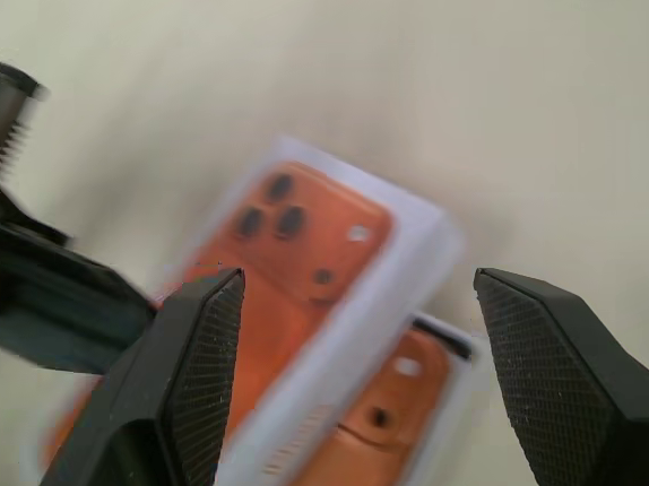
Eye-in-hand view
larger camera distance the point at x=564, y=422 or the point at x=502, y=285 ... the point at x=502, y=285
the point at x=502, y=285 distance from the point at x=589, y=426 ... 3.4 centimeters
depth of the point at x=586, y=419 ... 6.2 centimeters
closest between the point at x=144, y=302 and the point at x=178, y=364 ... the point at x=178, y=364
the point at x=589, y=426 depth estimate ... 6.2 centimeters
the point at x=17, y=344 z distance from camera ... 12.8 centimeters
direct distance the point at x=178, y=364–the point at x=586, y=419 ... 5.8 centimeters
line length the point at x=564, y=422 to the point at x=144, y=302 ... 11.0 centimeters
